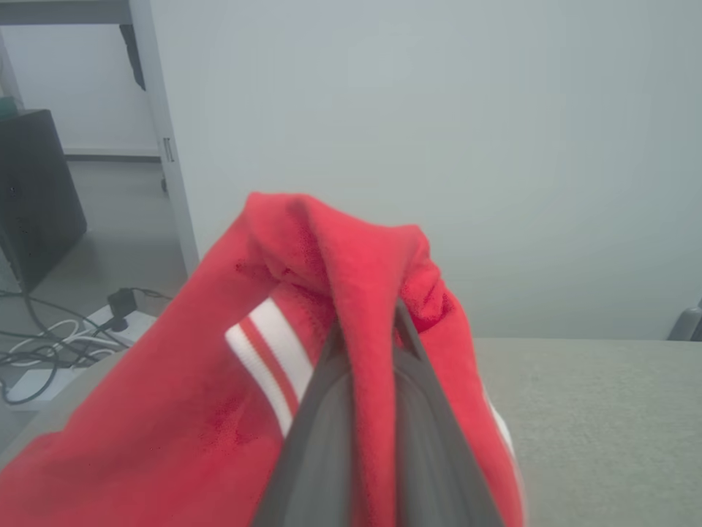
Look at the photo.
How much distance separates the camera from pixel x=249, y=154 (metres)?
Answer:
Maybe 0.531 metres.
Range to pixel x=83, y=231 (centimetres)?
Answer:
It's about 148.4 centimetres away.
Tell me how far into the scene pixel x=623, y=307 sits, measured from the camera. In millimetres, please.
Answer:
About 637 millimetres from the camera.
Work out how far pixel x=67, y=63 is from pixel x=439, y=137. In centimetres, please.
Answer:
Best guess: 240.7 centimetres.
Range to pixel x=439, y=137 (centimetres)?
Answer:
Looks like 50.1 centimetres.
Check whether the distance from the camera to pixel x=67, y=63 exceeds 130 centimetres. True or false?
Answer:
true
